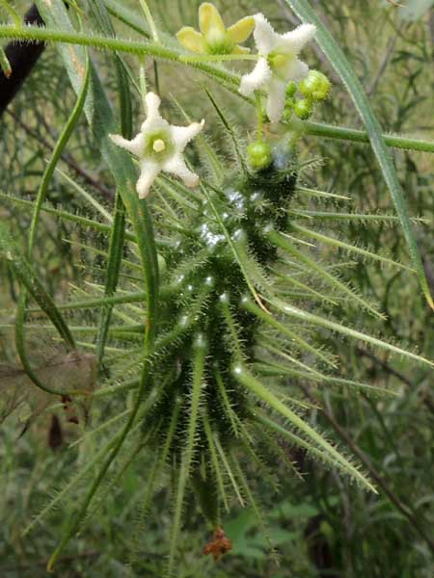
Query: Tell me the distance between the camera and the cluster of buds at column 308, row 93. Roughly is fine.
Result: 20 centimeters
Query: Between the spiny green fruit at column 217, row 294 and the white star-shaped flower at column 277, row 63, which is at greater depth?
Result: the spiny green fruit
Query: What size is the spiny green fruit at column 217, row 294 along its longest edge? Roughly is fine.
Result: 6 centimeters
Query: Hey, how wide's the spiny green fruit at column 217, row 294? Roughly is fine.
Result: 2 centimeters
